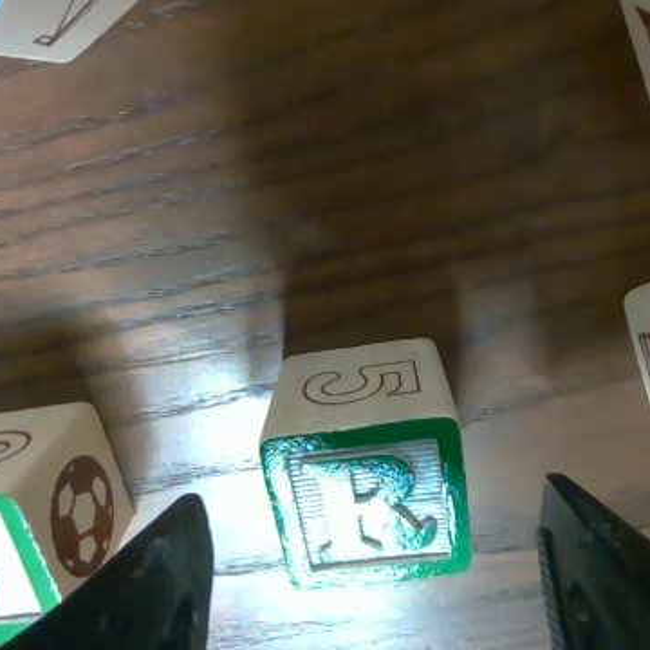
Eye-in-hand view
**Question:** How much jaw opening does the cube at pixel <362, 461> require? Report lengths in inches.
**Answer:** 1.2 in

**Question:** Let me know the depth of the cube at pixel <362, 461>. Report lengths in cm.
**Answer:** 8.8 cm

